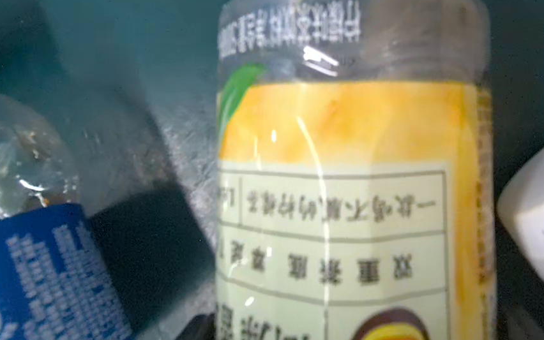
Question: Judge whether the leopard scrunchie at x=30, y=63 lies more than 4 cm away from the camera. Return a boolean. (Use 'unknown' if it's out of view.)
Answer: unknown

Question: Where in the image can you see a yellow label? (Use 'unknown' if it's out of view.)
Answer: x=350, y=201

Question: In this picture, how far from the camera is the point at x=237, y=146? Round it.
Answer: Around 9 cm

